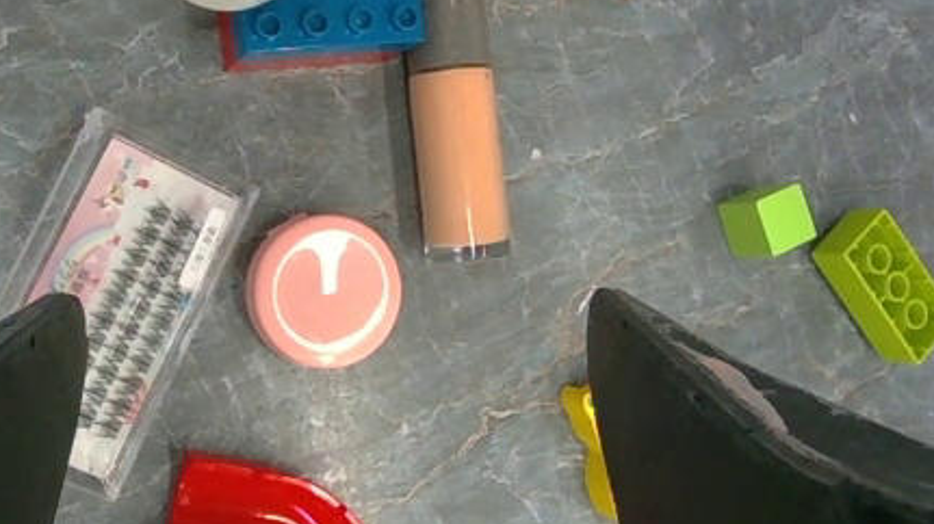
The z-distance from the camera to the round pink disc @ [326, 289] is 33.1 centimeters.
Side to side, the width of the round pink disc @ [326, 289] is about 5.6 centimeters.
